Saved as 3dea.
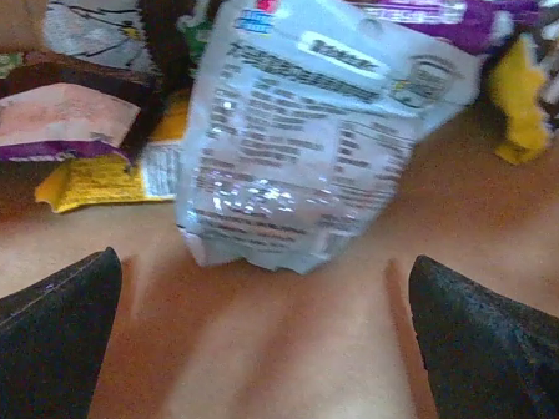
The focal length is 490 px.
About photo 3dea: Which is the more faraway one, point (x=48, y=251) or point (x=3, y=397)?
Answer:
point (x=48, y=251)
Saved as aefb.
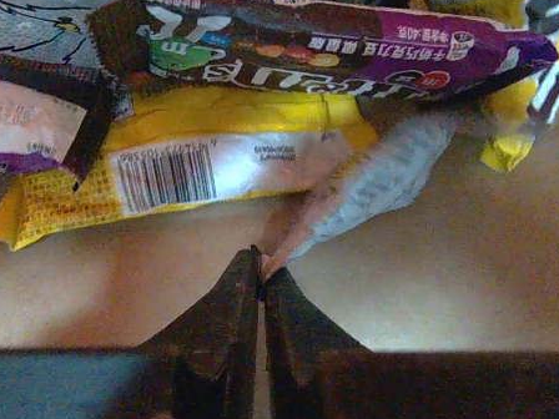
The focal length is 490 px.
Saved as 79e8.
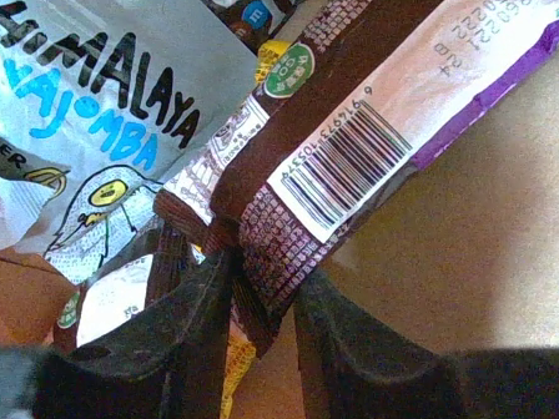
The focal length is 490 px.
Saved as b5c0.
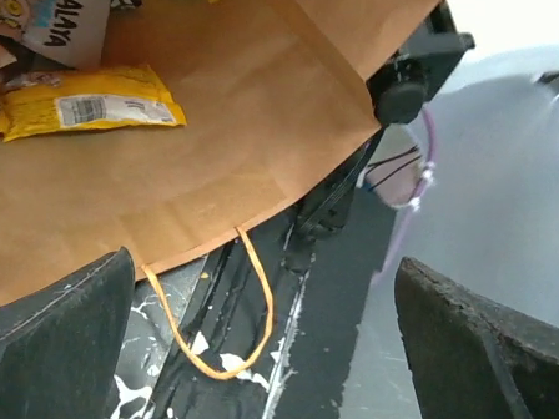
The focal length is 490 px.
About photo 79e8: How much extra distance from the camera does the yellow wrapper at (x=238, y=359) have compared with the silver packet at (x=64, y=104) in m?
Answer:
~0.024 m
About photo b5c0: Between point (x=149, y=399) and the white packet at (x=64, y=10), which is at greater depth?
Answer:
the white packet at (x=64, y=10)
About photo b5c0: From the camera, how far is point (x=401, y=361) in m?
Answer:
~0.386 m
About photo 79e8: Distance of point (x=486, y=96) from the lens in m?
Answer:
~0.104 m
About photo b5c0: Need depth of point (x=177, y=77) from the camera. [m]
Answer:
~0.381 m
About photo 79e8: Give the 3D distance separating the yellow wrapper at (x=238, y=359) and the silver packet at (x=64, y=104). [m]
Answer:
~0.089 m
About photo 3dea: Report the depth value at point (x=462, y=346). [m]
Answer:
~0.110 m
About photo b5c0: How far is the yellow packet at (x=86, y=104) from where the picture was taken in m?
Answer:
~0.328 m
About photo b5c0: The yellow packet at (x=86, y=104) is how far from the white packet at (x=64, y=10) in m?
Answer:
~0.084 m
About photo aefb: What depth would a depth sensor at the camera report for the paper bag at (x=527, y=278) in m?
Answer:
~0.178 m
